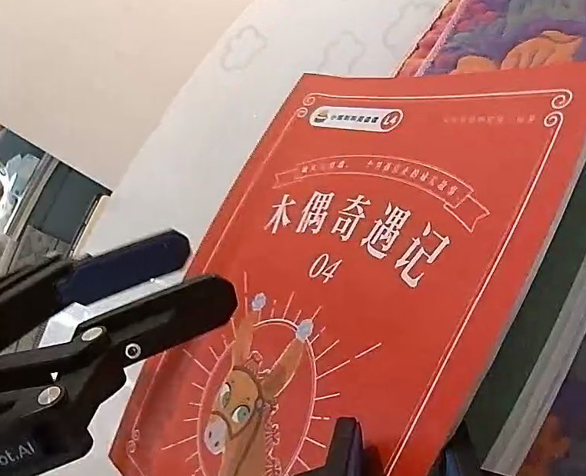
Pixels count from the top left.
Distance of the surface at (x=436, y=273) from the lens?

about 0.129 m

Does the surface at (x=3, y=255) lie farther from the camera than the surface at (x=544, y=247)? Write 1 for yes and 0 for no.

1

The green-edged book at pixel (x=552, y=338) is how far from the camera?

about 0.113 m

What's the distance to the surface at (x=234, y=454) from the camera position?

about 0.160 m

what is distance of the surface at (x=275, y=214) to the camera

about 0.204 m

